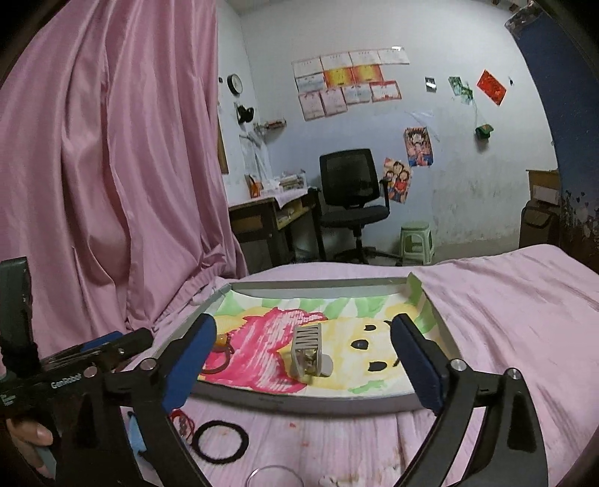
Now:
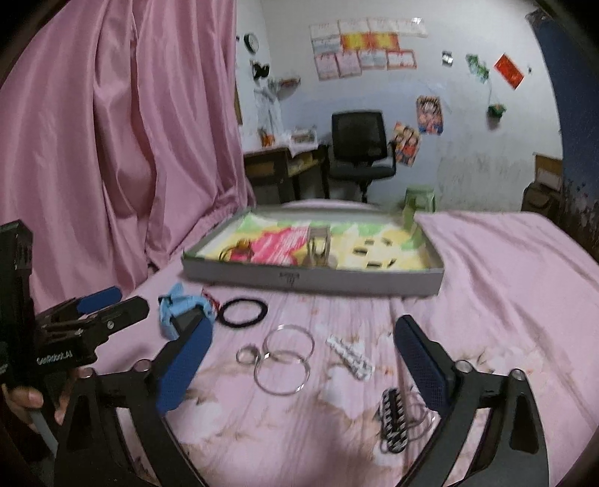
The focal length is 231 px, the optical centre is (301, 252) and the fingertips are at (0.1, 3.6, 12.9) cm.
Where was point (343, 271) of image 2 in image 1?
[341, 398]
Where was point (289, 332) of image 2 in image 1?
[275, 473]
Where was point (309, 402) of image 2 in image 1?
out of view
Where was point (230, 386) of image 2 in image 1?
out of view
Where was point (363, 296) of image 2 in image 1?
[364, 416]
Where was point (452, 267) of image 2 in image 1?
[471, 350]
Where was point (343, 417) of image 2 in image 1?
out of view
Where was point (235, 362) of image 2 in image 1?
out of view
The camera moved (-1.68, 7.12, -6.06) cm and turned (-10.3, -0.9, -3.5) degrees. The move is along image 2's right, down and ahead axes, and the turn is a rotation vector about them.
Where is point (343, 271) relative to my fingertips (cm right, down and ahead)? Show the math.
Same point in image 1: (341, 398)
Lens distortion: too large to triangulate
Depth by eye ≈ 23.7 cm
Right of the camera = (x - centre x) × depth / focal length = (343 - 301) × 23.7 / 231 = 4.3 cm
Down from the camera = (y - centre y) × depth / focal length = (271 - 252) × 23.7 / 231 = 1.9 cm
Offset = (right, down, depth) - fingertips = (4.3, 1.9, 23.7) - (0.1, 3.6, 12.9) = (4.2, -1.7, 10.8) cm
Is that point where the fingertips would close? no
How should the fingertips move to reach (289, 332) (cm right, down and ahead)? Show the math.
Same point in image 1: (275, 473)
Lens distortion: too large to triangulate
Depth by eye ≈ 20.3 cm
Right of the camera ≈ -1.1 cm
Down from the camera ≈ 7.3 cm
Offset = (right, down, depth) - fingertips = (-1.1, 7.3, 20.3) - (0.1, 3.6, 12.9) = (-1.2, 3.7, 7.4) cm
Is that point where the fingertips would close? no
